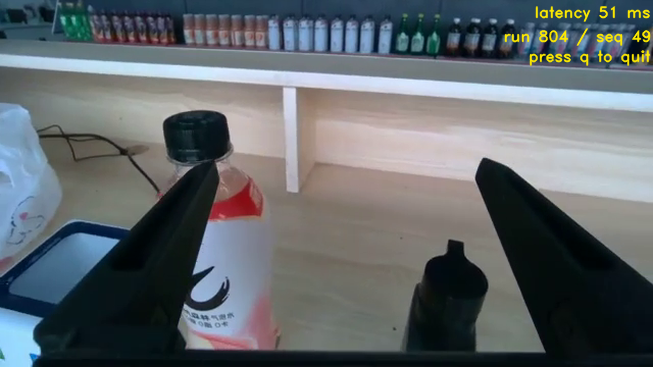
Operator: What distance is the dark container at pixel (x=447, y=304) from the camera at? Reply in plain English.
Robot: Seen from the camera, the dark container at pixel (x=447, y=304) lies at a depth of 15.7 cm.
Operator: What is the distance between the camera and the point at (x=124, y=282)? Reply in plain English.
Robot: In camera coordinates, the point at (x=124, y=282) has a depth of 7.2 cm.
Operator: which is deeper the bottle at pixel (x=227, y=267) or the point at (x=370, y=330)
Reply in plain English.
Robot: Of the bottle at pixel (x=227, y=267) and the point at (x=370, y=330), the more distant from the viewpoint is the point at (x=370, y=330).
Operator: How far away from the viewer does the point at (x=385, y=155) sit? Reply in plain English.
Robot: In camera coordinates, the point at (x=385, y=155) has a depth of 45.5 cm.
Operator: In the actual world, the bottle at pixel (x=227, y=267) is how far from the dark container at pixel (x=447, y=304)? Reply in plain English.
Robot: The real-world distance between the bottle at pixel (x=227, y=267) and the dark container at pixel (x=447, y=304) is approximately 10.8 cm.
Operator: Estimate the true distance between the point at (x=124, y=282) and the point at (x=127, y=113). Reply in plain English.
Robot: Taking depth into account, the point at (x=124, y=282) and the point at (x=127, y=113) are 54.1 cm apart.
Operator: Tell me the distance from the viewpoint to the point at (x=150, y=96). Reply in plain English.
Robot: Looking through the camera, the point at (x=150, y=96) is about 49.0 cm away.
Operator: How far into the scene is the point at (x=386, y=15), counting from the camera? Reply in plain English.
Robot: In this image, the depth of the point at (x=386, y=15) is roughly 174.1 cm.
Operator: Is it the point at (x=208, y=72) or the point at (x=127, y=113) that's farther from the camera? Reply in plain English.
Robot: Comparing the point at (x=208, y=72) with the point at (x=127, y=113), the object at greater depth is the point at (x=127, y=113).
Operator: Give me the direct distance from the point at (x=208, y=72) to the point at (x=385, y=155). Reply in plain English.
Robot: The straight-line distance between the point at (x=208, y=72) and the point at (x=385, y=155) is 24.4 cm.
